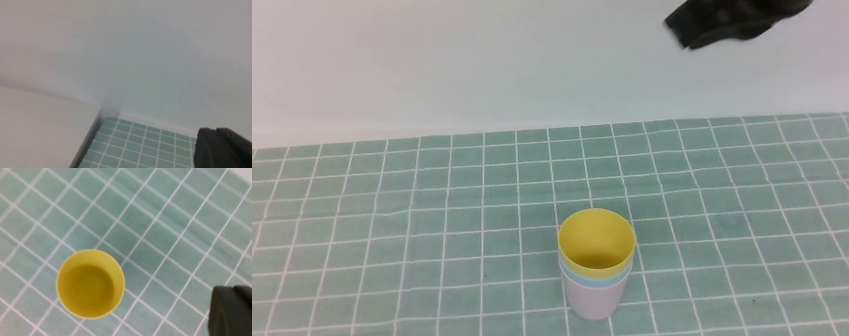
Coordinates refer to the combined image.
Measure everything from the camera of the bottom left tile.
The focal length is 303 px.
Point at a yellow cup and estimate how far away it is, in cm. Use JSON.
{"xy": [90, 283], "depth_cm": 43.0}
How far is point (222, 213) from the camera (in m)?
0.503
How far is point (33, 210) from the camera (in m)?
0.482
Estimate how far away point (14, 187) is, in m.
0.490
